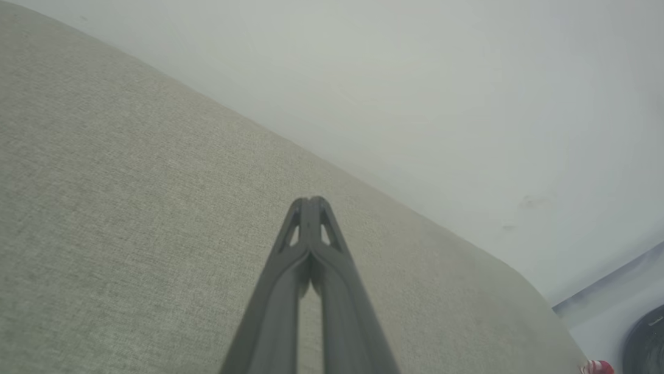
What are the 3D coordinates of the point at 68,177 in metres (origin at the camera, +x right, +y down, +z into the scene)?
(-0.179, -0.006, 0.192)

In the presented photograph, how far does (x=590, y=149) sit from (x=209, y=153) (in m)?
0.87

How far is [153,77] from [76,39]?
0.09 m

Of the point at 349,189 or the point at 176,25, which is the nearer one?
the point at 349,189

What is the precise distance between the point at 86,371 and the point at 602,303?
4.537 ft

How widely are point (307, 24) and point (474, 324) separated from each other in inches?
21.28

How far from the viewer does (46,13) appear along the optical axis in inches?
19.43

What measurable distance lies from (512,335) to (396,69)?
1.603 feet

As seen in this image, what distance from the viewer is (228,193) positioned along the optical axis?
0.901 feet

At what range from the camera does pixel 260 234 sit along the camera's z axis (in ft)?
0.85

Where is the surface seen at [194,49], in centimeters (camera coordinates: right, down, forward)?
(-26.1, -26.2, 55.0)

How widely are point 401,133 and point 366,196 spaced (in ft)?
0.91

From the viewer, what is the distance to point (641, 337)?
2.871ft

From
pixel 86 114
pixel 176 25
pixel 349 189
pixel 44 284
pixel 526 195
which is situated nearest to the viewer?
pixel 44 284

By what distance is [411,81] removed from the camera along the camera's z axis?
2.000 feet

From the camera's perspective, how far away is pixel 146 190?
0.731ft

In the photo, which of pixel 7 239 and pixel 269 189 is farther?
pixel 269 189

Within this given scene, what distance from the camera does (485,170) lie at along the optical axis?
2.451 ft

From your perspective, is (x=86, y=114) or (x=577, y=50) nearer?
(x=86, y=114)

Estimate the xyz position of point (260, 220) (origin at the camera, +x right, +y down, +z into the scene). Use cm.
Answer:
(-6.6, 3.0, 27.2)

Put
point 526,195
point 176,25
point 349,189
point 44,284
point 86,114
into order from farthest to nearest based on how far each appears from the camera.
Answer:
point 526,195 → point 176,25 → point 349,189 → point 86,114 → point 44,284

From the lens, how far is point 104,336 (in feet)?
0.48

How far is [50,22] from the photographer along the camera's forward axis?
1.068 feet
